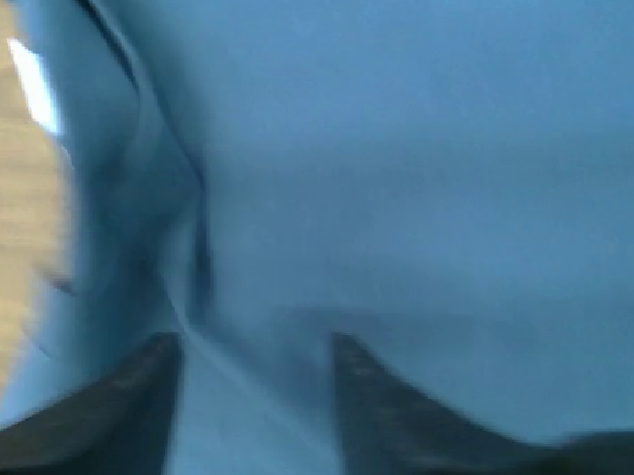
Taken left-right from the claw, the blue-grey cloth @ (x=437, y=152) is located 0.056 m right.
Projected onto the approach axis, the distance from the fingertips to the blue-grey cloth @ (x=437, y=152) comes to 0.057 m.
